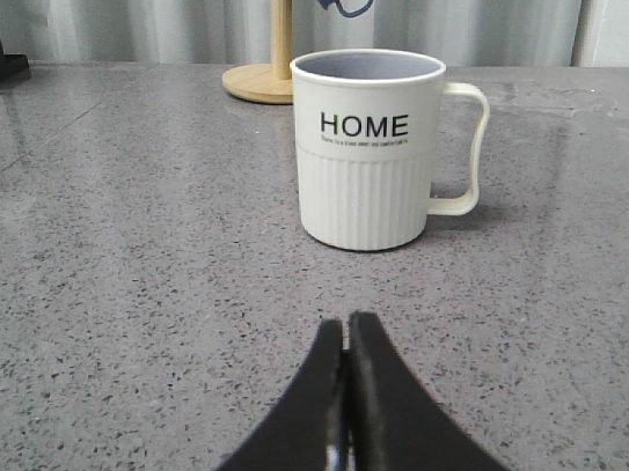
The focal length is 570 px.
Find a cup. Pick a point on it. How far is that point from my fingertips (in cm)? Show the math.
Where the fingertips would meet: at (354, 359), depth ≈ 11.7 cm
Cup: at (368, 149), depth ≈ 28.9 cm
Forward = object depth − fingertip depth = 28.9 − 11.7 = 17.2 cm
Right of the fingertips ≈ 1.2 cm
Down from the fingertips ≈ -5.9 cm
Straight-line distance = √(forward² + right² + down²) = √(17.2² + 1.2² + (-5.9)²) = 18.2 cm
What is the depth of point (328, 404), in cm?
8.1
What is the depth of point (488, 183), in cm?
41.1
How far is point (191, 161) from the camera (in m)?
0.438
